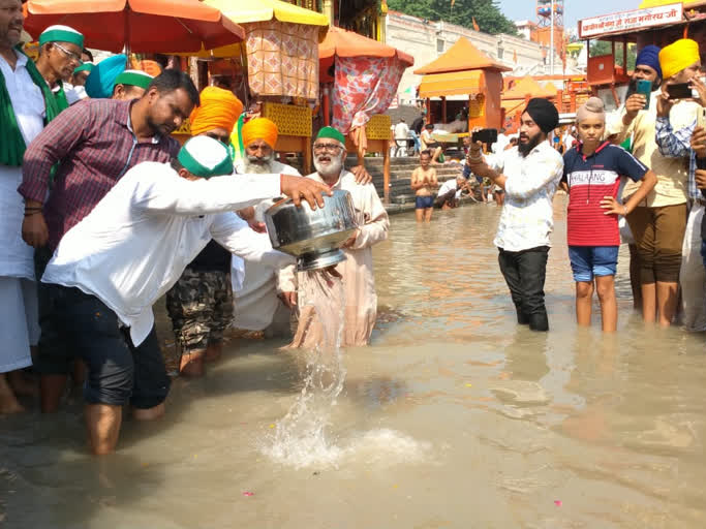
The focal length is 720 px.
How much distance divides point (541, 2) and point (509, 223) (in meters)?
82.1

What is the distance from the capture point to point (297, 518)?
276 cm

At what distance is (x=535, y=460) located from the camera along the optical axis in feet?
10.7

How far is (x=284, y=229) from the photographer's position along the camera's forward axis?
318 centimetres

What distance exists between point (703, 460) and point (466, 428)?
3.52 ft

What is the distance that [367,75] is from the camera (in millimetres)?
13476

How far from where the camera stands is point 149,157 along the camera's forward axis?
11.8 ft

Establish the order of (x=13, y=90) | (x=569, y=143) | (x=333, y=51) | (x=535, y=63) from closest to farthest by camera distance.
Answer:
(x=13, y=90) → (x=333, y=51) → (x=569, y=143) → (x=535, y=63)

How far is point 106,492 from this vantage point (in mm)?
2971

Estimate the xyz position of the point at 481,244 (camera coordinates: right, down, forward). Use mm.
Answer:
(2004, -315, 11369)

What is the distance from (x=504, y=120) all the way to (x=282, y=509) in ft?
108

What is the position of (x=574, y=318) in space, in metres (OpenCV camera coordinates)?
(1.88, 0.46, 6.19)

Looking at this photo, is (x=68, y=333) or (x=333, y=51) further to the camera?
(x=333, y=51)

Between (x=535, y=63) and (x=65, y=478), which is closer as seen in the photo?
(x=65, y=478)

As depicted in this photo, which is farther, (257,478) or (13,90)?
(13,90)

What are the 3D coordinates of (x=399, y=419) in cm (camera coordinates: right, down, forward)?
(24, 82, 381)

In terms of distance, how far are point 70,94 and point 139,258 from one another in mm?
2036

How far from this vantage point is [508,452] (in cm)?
337

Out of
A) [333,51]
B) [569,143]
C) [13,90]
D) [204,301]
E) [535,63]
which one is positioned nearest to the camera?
[13,90]

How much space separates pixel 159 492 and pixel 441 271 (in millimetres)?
6281

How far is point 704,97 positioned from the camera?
469 centimetres

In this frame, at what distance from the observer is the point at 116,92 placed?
441 centimetres

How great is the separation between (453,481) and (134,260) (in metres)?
1.69
